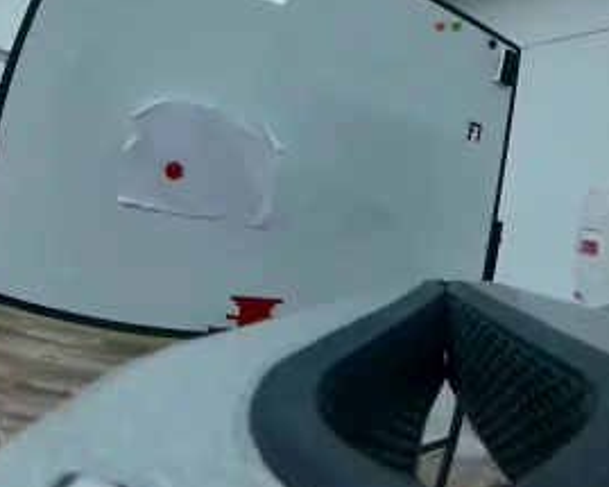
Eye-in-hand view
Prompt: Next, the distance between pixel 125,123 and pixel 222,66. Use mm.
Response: 217

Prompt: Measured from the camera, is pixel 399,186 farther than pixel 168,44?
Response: yes

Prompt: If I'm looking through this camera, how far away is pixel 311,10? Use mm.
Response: 665

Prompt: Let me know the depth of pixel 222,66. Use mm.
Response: 663

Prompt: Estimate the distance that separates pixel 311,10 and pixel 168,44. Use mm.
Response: 313

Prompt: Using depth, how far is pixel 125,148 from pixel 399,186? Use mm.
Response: 605

